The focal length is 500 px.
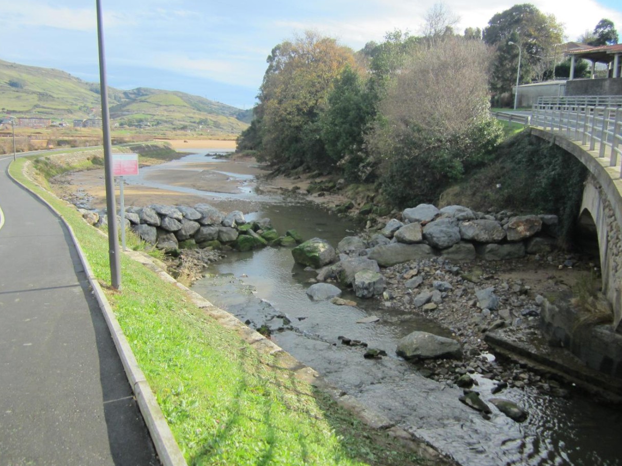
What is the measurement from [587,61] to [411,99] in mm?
37138

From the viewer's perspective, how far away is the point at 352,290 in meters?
18.6

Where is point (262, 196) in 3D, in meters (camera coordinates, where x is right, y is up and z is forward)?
(-4.23, 3.26, 44.03)

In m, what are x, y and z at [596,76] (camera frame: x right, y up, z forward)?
(30.50, 16.74, 53.56)

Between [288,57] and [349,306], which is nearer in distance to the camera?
[349,306]

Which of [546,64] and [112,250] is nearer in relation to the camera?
[112,250]

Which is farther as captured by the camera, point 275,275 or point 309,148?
point 309,148

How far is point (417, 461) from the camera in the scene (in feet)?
25.4

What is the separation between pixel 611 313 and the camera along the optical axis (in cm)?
1136

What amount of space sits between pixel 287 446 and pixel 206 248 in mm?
20147

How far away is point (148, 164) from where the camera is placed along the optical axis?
75078 mm

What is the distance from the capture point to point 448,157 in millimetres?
27468

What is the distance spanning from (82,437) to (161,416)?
2.84ft

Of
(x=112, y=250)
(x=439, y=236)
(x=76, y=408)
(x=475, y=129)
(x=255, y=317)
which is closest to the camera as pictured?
(x=76, y=408)

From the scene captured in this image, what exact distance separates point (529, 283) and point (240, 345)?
1153cm

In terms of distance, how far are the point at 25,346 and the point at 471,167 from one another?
82.2 ft

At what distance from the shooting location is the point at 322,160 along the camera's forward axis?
162ft

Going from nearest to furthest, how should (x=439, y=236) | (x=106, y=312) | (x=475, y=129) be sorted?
(x=106, y=312), (x=439, y=236), (x=475, y=129)

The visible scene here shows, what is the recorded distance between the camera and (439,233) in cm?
2090

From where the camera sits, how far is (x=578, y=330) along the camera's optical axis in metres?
11.8

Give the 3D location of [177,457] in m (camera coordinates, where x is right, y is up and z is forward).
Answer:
(-1.30, -2.20, 4.86)

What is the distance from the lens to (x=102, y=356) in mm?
7486

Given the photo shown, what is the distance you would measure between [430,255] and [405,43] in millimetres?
28572
